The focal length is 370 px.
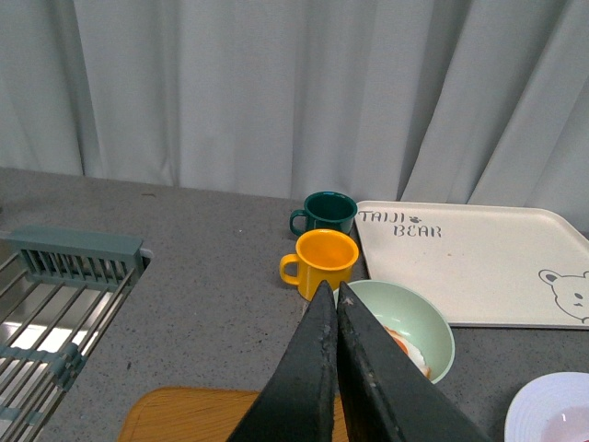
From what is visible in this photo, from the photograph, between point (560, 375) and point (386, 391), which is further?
point (560, 375)

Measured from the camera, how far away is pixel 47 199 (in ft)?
2.062

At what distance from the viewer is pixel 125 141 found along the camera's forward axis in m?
0.634

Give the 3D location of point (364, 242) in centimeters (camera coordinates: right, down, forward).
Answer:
(10.9, 2.5, 56.8)

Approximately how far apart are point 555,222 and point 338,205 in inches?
15.93

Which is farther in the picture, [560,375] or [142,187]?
[142,187]

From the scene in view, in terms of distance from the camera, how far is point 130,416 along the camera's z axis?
0.321 metres

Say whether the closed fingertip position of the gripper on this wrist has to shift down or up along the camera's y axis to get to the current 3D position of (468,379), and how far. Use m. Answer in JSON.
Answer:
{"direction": "down", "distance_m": 0.144}

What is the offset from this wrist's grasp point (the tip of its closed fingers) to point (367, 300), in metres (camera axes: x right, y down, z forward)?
(0.073, 0.066, 0.315)

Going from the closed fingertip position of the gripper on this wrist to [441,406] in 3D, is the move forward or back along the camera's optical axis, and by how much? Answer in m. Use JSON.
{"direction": "back", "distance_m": 0.042}

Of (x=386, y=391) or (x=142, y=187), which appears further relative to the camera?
(x=142, y=187)

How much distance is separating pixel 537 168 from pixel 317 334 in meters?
0.655

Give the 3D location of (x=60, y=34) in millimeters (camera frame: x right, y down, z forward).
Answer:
(-359, -295, 560)

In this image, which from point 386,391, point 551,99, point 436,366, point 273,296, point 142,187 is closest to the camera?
point 386,391

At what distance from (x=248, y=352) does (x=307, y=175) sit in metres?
0.342

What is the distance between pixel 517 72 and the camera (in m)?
0.522

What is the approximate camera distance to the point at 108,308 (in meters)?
0.478

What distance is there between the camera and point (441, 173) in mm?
605

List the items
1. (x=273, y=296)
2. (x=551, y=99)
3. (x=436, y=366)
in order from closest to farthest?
(x=436, y=366)
(x=273, y=296)
(x=551, y=99)

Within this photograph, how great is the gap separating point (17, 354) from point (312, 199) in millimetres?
415

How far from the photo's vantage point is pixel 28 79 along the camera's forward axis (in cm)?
58.6

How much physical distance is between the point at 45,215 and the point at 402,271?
0.569 meters

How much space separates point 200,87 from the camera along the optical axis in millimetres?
567

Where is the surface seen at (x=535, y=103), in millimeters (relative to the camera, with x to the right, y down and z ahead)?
(346, -176, 522)

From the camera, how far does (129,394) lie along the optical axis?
348mm

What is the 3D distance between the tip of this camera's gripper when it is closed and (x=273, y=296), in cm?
37.3

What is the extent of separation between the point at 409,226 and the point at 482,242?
4.53 inches
